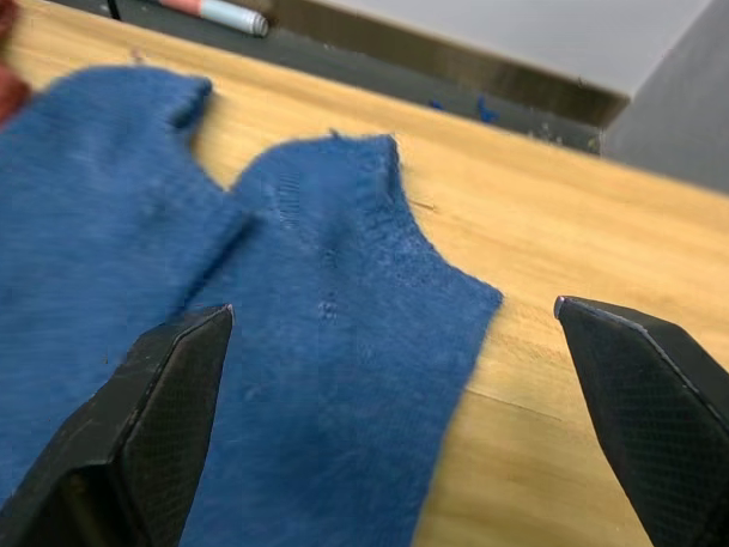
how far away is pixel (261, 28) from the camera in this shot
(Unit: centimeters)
101.1 centimeters

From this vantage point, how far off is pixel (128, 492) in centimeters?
6.0 centimeters

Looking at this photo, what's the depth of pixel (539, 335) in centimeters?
15.2 centimeters

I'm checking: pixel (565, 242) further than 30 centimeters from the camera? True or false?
false

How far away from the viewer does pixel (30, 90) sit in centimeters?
16.1 centimeters

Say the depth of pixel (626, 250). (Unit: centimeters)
16.8 centimeters

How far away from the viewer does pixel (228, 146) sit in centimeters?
17.2 centimeters

